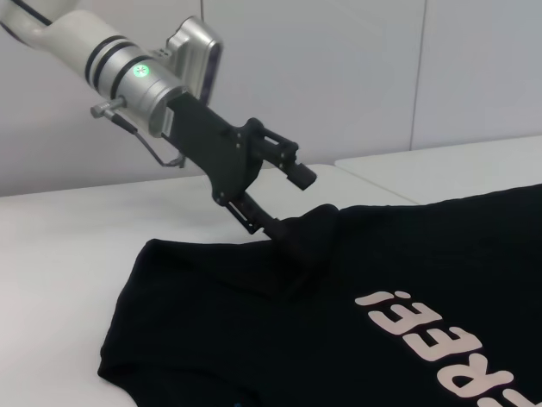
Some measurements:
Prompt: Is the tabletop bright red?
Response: No, the tabletop is white.

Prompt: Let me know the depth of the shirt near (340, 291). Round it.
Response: About 18 inches.

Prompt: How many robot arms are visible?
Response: Just one

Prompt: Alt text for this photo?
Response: Robot gripper over dark printed fabric

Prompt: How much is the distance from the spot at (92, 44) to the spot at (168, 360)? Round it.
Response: About 12 inches.

